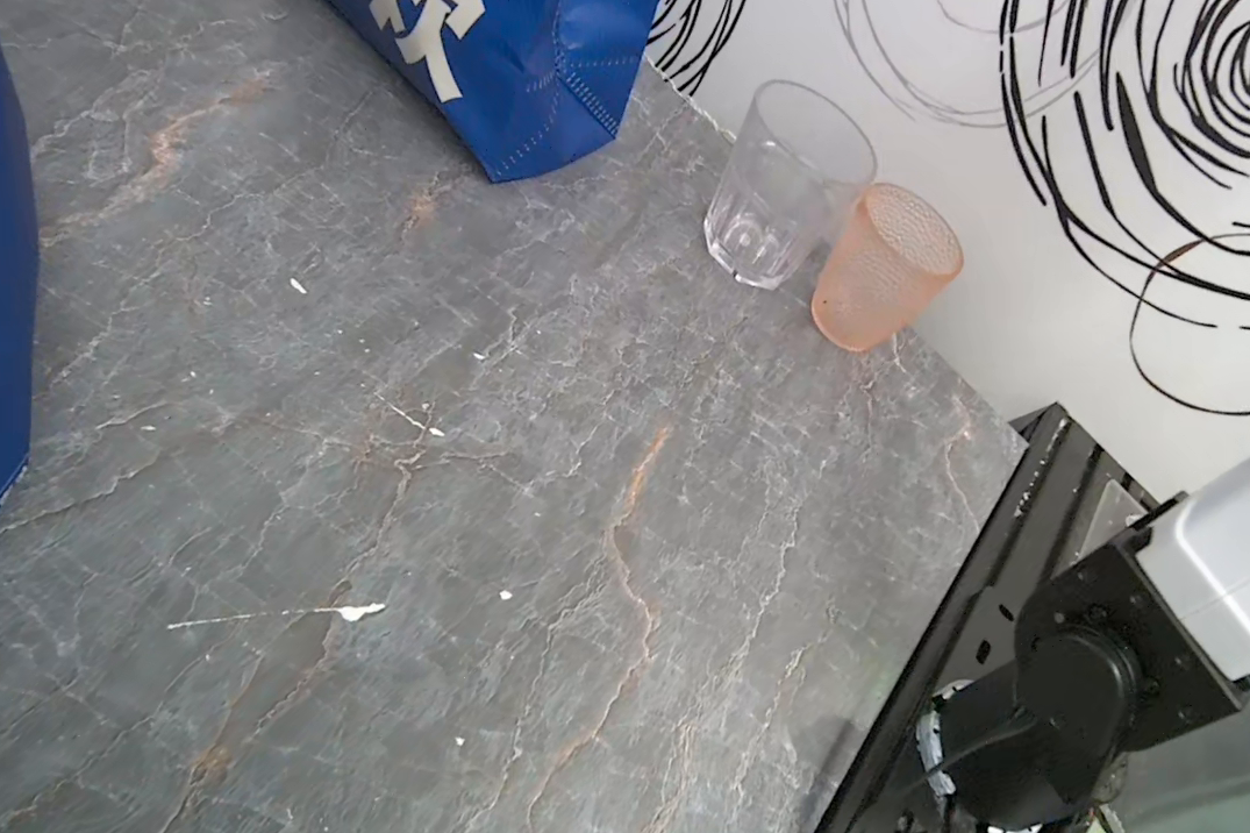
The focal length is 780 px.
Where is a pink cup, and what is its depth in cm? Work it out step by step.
Location: (886, 267)
Endpoints: (832, 248), (934, 299)
Size in pixels = √((934 - 832)² + (299 - 248)²) = 114 px
True size ≈ 6.7 cm
Distance from the camera = focal length · true size / size in pixels = 780 · 6.7 / 114 = 45.8 cm
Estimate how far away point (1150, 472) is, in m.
0.584
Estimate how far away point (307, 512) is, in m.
0.304
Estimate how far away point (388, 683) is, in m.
0.285
